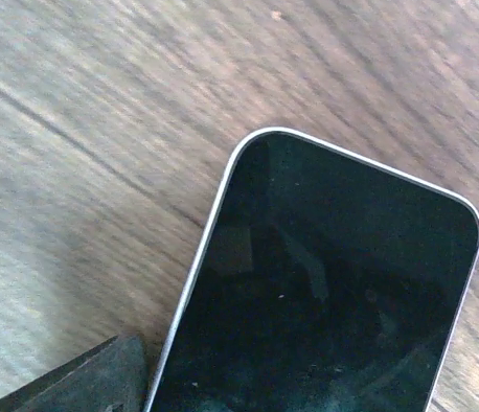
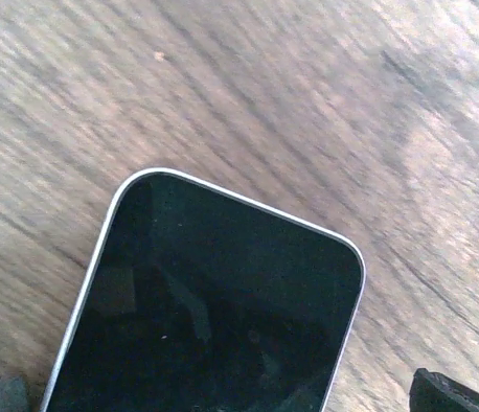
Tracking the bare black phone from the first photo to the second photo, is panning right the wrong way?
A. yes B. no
A
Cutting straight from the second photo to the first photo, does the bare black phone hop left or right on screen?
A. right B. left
A
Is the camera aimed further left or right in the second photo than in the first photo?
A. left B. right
B
